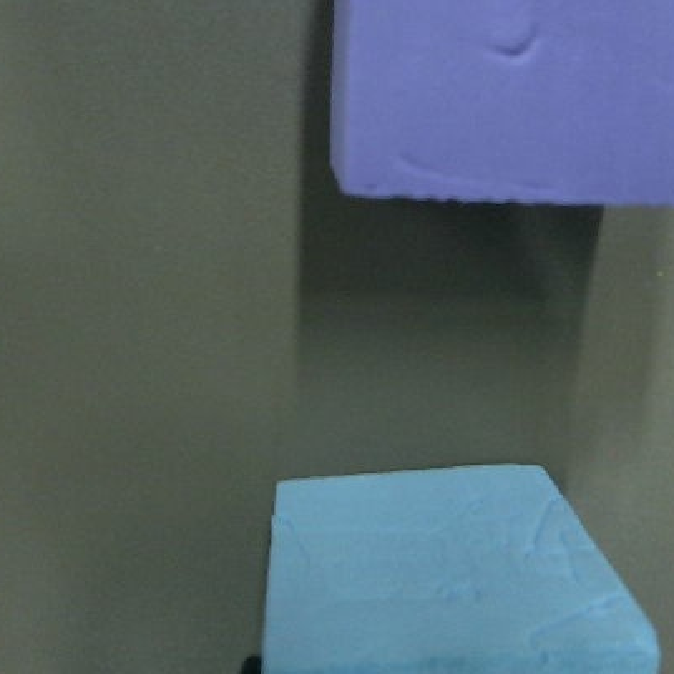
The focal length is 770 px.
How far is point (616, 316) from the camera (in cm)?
17.1
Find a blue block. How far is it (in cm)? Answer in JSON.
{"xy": [437, 570], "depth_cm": 13.1}
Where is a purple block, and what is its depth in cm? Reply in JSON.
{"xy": [555, 39], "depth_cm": 9.9}
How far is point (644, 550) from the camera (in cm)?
18.4
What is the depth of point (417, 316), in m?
0.167
